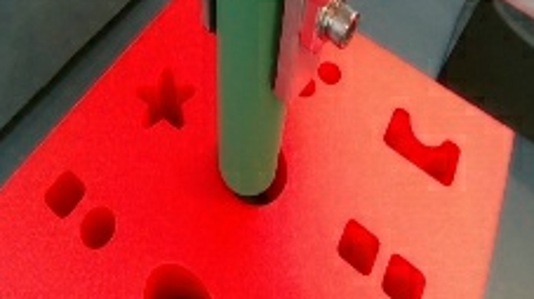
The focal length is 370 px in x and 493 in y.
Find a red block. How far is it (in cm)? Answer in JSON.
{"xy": [358, 290], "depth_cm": 18.0}
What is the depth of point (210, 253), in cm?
18.6
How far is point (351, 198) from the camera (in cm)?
20.2
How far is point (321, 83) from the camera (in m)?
0.238
